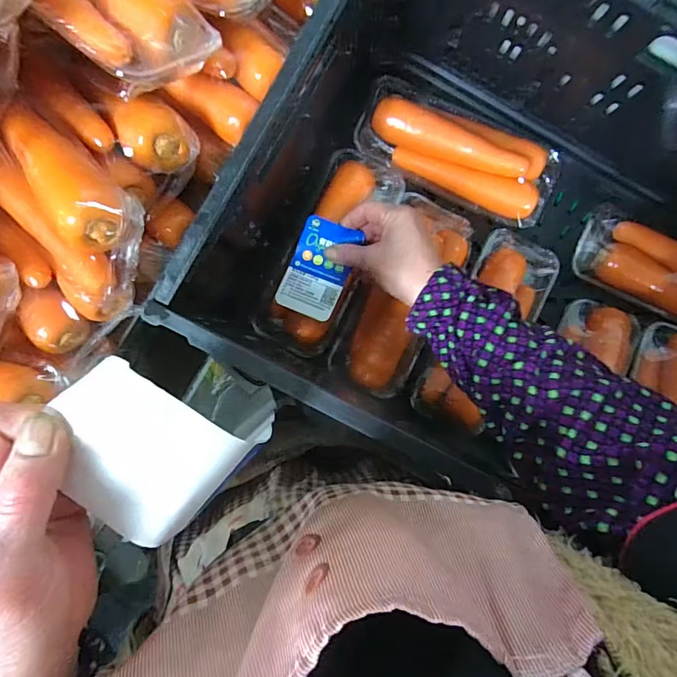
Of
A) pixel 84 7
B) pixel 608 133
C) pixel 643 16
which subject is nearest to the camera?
pixel 84 7

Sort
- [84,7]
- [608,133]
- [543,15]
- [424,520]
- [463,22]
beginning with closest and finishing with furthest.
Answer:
[424,520] < [84,7] < [543,15] < [463,22] < [608,133]

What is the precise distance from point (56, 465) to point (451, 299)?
0.280 metres

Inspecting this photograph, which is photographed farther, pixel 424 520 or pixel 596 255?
pixel 596 255

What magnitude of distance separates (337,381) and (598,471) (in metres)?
0.282

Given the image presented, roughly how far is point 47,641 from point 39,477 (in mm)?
67

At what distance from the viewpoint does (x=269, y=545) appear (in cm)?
25.7

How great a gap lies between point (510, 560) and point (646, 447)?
0.119 meters

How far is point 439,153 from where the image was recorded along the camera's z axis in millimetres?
485

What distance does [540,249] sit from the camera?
0.519 meters

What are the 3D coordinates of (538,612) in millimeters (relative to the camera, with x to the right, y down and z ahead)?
(85, 117, 186)

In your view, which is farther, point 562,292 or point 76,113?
point 562,292

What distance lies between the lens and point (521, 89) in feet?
1.528

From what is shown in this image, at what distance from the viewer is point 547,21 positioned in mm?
380

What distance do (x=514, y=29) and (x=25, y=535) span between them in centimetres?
51.0

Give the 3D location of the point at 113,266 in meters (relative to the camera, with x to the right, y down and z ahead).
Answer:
(-0.171, -0.054, 0.333)

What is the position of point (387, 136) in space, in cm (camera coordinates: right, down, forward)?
(5.4, -22.5, 48.9)

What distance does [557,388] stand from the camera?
1.003 feet

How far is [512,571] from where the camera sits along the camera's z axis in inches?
8.17

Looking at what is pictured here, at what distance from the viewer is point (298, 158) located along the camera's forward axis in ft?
1.618

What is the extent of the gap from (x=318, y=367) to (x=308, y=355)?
0.017m

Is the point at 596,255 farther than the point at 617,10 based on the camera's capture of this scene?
Yes

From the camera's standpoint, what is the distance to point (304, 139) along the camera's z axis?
492 millimetres
